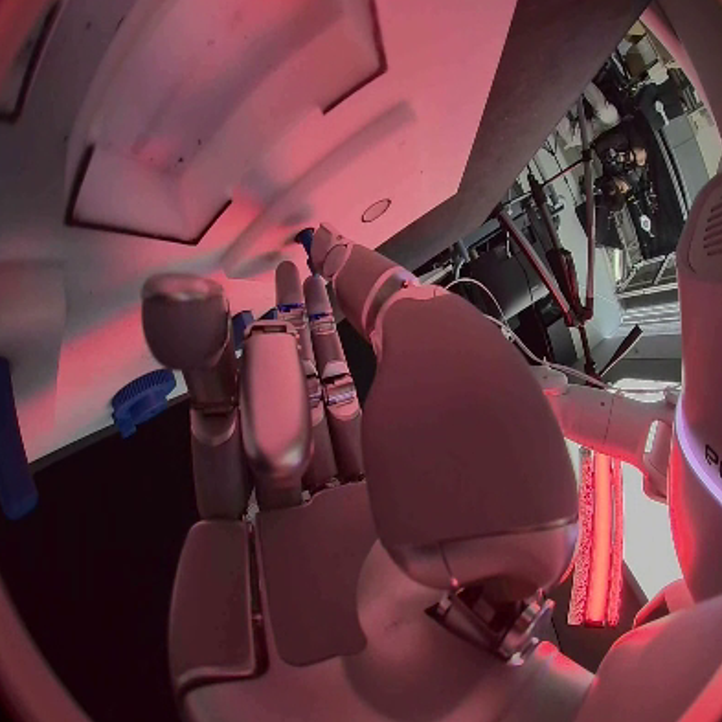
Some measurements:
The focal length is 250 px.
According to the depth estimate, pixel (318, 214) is 117 mm from the camera.
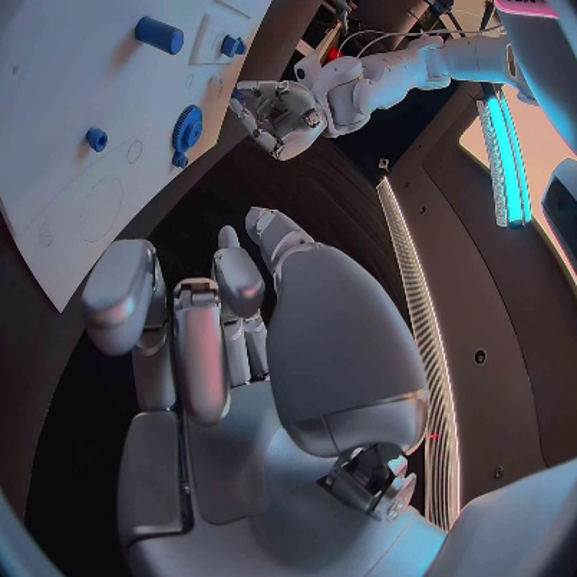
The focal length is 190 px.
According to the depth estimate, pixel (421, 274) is 1728 mm from the camera.
